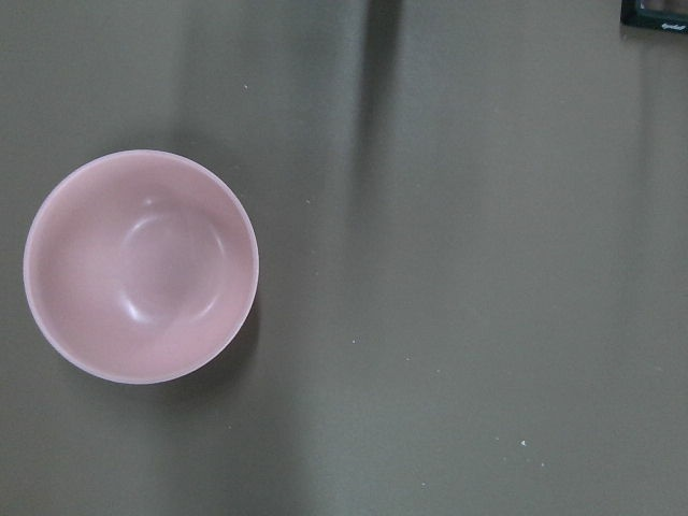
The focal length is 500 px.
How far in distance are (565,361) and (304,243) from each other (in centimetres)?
20.0

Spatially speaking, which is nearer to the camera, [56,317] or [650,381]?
[56,317]

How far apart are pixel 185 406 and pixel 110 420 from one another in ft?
0.169

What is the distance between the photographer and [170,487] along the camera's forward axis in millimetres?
336

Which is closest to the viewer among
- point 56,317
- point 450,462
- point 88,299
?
point 56,317

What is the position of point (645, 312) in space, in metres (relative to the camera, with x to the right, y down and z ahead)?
(0.211, 0.039, 0.349)

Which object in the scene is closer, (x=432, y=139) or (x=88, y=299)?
(x=88, y=299)

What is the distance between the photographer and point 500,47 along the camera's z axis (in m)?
0.354

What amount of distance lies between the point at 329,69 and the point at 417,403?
0.792 feet

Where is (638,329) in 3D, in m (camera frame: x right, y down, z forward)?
(0.206, 0.051, 0.349)

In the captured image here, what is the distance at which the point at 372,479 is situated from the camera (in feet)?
1.114

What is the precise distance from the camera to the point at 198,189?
0.316m

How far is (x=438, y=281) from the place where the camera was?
1.137 ft

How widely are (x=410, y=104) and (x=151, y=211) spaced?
19.4 cm

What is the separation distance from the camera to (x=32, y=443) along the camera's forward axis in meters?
0.335

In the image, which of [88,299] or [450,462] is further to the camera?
[450,462]

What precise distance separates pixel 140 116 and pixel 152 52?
4.6 centimetres

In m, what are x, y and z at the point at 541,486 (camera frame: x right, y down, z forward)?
(0.135, 0.159, 0.343)

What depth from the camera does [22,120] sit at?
13.55 inches

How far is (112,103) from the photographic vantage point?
34.6 cm

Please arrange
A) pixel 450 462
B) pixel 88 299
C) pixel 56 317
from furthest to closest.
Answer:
1. pixel 450 462
2. pixel 88 299
3. pixel 56 317

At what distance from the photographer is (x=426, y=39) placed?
35.3 centimetres

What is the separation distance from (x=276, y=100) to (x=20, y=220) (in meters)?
0.196
